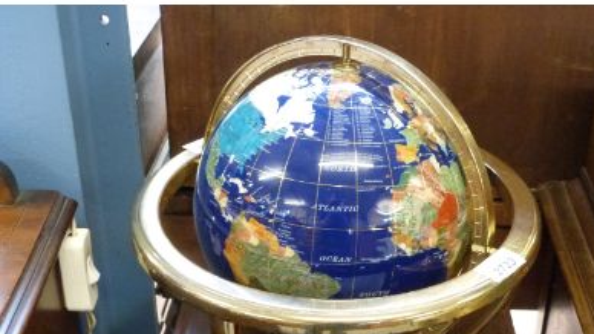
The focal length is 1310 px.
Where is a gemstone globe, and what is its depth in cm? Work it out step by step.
Location: (332, 189)
Edge pixels: (198, 170), (467, 204)
Span in the image = √((467 - 198)² + (204 - 170)²) = 271 px
Physical span ≈ 30.9 cm
Distance from the camera = focal length × physical span / span in the image = 1310 × 30.9 / 271 = 149.4 cm
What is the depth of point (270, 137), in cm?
148.1
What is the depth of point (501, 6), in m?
1.911
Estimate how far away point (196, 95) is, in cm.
199.9
